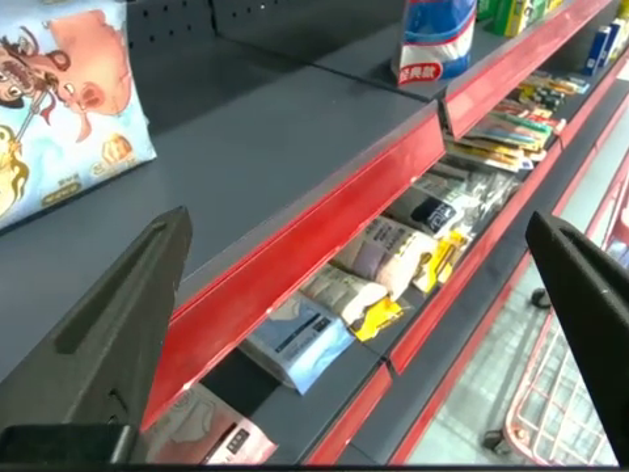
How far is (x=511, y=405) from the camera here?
0.983 m

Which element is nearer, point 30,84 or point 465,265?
point 30,84

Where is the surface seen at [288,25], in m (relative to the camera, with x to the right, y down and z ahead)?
(-0.033, -0.272, 0.561)

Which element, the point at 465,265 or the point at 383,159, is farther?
the point at 465,265

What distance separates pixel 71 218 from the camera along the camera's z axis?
0.267 m

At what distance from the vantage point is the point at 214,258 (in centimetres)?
23.3

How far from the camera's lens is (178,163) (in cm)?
30.9

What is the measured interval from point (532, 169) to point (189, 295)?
3.262ft

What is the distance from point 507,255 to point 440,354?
0.426m

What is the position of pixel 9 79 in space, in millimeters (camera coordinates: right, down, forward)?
(-156, -80, 225)

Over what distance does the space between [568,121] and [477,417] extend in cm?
83.4

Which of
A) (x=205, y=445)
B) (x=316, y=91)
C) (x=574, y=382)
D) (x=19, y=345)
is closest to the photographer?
(x=19, y=345)

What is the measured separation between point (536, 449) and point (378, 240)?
66.9 cm

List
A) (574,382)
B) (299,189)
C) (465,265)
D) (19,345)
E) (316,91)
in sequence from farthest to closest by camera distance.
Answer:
1. (574,382)
2. (465,265)
3. (316,91)
4. (299,189)
5. (19,345)

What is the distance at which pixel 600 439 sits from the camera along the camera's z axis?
1.009 metres

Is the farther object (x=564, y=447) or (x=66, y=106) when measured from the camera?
(x=564, y=447)

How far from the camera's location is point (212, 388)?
2.045 feet

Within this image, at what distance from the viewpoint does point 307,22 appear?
1.847 feet

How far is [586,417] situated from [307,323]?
884 millimetres

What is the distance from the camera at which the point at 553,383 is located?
113.2 cm

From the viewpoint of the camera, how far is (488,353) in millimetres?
1206

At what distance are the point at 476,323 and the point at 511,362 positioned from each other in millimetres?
182

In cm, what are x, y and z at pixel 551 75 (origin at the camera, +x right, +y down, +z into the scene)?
(75.3, -51.2, 134.7)
